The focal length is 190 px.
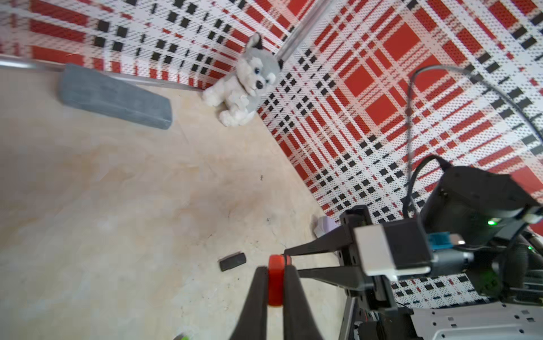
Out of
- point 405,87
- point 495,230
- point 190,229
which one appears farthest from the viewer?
point 405,87

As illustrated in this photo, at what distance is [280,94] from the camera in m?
0.779

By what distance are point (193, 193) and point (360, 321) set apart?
0.492 meters

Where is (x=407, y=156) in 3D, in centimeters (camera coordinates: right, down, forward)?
(42.9, -3.4, 61.5)

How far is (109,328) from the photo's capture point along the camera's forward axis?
0.722 ft

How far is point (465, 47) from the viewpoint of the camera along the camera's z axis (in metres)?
0.501

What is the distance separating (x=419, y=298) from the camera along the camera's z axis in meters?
0.682

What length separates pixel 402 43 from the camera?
56.3cm

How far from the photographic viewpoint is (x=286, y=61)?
72.9cm

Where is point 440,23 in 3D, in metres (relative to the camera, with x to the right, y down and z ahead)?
(0.450, -0.367, 0.515)

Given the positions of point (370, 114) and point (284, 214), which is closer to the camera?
point (284, 214)

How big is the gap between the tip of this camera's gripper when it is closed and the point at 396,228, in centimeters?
9.9

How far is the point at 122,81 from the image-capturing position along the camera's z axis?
36.1cm

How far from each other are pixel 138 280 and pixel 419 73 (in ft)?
2.586

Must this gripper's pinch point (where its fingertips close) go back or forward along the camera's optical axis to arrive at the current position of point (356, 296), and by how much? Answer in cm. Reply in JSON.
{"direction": "forward", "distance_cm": 10.9}

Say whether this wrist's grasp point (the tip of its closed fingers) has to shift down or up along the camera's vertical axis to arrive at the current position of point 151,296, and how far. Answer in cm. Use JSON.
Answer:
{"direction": "down", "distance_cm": 11.3}

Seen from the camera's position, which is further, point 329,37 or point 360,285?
point 329,37

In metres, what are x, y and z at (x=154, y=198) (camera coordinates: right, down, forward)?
(-0.206, 0.049, 0.327)

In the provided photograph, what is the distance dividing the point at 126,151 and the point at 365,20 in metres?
0.725

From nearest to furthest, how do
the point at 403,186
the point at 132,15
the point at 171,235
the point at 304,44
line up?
1. the point at 171,235
2. the point at 132,15
3. the point at 403,186
4. the point at 304,44

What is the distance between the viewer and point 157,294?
265 millimetres

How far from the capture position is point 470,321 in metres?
0.351

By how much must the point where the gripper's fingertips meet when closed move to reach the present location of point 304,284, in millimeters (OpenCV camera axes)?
(71, 210, 361)

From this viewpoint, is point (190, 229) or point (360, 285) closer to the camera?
point (360, 285)

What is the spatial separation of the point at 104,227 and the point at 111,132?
6.32 inches

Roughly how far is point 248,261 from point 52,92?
0.428m

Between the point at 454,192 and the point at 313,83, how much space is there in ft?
2.017
